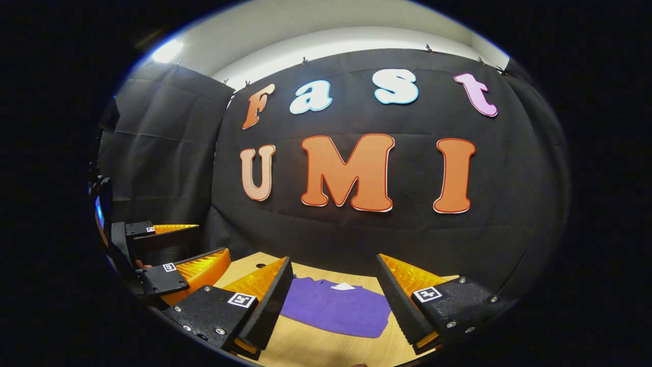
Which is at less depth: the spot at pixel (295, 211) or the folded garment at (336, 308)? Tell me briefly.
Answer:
The folded garment at (336, 308), by the look of it.
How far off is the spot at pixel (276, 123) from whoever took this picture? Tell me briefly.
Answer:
That's 71.9 centimeters.
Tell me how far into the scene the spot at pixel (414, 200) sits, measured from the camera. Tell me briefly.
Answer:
Approximately 50.5 centimeters.
